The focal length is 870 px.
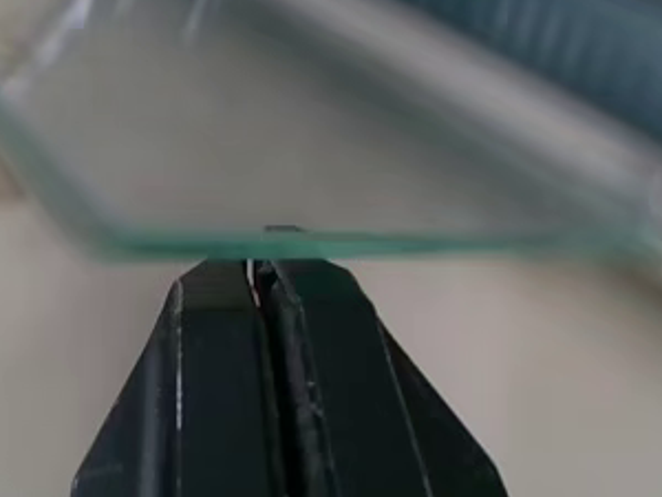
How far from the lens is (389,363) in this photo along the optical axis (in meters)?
0.07

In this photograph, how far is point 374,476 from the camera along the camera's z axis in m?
0.06

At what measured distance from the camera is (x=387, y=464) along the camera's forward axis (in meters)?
0.06

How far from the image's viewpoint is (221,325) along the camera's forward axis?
74mm

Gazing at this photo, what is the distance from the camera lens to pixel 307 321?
75mm

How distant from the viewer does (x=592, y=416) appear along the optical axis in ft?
0.61

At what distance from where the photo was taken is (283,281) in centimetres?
8.1
